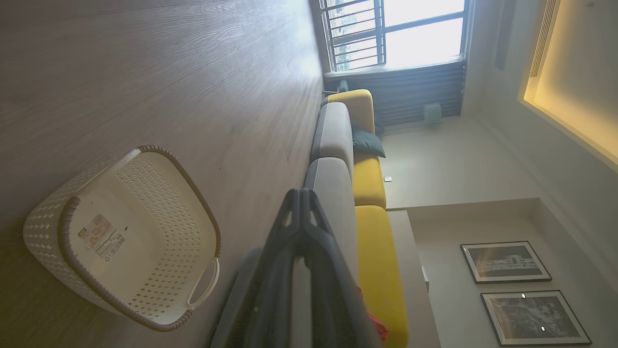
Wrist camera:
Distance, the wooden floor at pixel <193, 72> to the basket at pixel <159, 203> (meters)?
The real-world distance between the wooden floor at pixel <193, 72> and the basket at pixel <159, 203> is approximately 0.459 meters.

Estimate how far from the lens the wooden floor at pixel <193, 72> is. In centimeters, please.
Along the camera's viewing axis, the wooden floor at pixel <193, 72> is 75.5 centimeters out.

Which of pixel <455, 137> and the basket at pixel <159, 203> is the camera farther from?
From the camera's viewpoint, the farther of pixel <455, 137> and the basket at pixel <159, 203> is pixel <455, 137>.

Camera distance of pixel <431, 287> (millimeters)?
Looking through the camera, pixel <431, 287> is about 1926 millimeters away.

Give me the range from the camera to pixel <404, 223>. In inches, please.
Pixel <404, 223> lies at roughly 91.5 inches from the camera.

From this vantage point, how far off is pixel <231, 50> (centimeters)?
Pixel <231, 50> has a depth from the camera of 101.1 centimeters.

